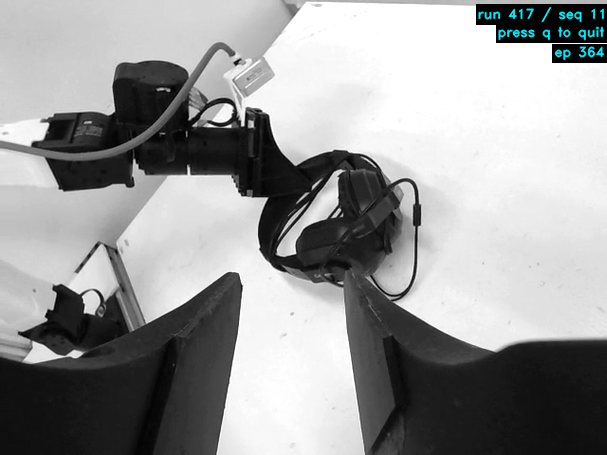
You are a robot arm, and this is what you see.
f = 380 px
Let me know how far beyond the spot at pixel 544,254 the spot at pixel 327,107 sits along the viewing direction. 283 millimeters.
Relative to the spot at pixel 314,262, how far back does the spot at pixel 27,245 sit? 446 millimeters.
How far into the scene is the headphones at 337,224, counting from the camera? 361 millimeters.
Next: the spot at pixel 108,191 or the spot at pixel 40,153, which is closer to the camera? The spot at pixel 40,153.
